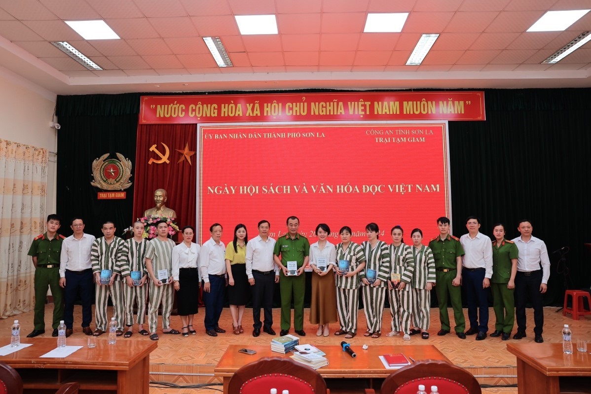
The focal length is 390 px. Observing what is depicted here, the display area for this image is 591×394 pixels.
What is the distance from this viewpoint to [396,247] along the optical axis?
4770 millimetres

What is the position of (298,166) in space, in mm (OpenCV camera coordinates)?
(53, -499, 6531)

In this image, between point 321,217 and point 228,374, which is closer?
point 228,374

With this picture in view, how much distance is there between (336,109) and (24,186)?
5094mm

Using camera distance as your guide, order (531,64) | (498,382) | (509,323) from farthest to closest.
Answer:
(531,64), (509,323), (498,382)

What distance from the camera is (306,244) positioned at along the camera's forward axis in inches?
193

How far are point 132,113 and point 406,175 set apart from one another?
4.80 m

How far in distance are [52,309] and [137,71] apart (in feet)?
13.3

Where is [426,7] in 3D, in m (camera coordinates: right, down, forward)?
(1.46, -2.11, 4.38)

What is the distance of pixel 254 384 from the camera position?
1738 millimetres

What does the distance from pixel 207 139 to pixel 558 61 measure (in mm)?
5530

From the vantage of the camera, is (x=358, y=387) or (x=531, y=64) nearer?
(x=358, y=387)

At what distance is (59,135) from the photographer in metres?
6.95

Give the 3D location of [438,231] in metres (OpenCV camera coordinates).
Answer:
(2.30, 0.55, 6.34)

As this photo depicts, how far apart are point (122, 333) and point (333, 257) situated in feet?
9.08

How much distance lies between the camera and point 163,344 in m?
4.47

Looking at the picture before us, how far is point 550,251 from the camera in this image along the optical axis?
652 centimetres

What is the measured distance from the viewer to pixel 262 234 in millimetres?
4840

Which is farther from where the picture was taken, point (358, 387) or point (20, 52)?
point (20, 52)

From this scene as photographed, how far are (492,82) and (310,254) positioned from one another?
13.8 feet

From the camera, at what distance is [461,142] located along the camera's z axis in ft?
21.9

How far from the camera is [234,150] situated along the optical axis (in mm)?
6570

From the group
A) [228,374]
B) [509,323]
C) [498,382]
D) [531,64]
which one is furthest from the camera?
[531,64]
